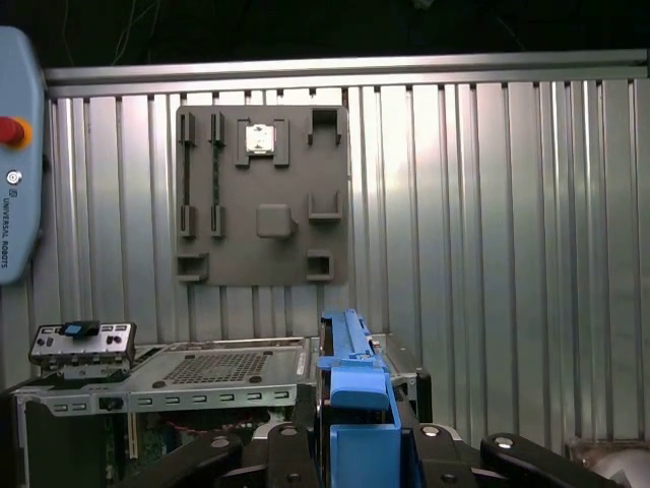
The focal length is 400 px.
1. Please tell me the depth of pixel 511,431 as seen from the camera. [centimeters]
Close to 49.9 centimeters.
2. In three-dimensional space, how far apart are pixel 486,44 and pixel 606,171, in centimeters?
Straight line: 102.1 centimeters.
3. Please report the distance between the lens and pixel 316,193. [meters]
I'd estimate 0.484 meters.
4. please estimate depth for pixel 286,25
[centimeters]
Roughly 130.6 centimeters.
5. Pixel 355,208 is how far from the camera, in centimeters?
Roughly 49.5 centimeters from the viewpoint.
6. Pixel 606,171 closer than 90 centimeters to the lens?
yes
